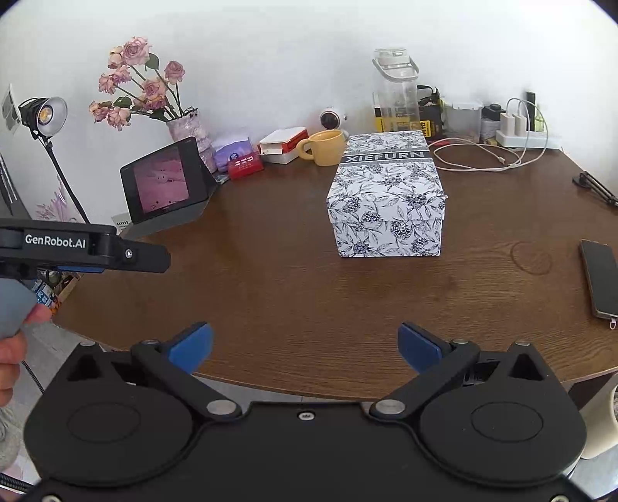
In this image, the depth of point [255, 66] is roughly 29.0 inches.
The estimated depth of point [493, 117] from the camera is 23.0 inches.
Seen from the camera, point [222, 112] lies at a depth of 33.7 inches.
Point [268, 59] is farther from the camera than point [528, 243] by 14.8 inches.
